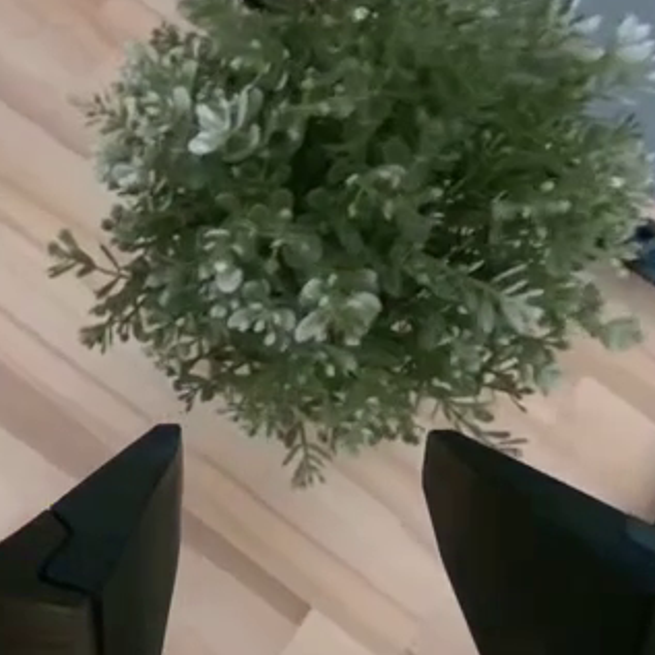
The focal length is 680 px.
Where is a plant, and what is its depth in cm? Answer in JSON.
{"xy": [412, 110], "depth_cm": 17.0}
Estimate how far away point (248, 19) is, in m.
0.188
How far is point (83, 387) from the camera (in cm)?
36.5
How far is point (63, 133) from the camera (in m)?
0.387
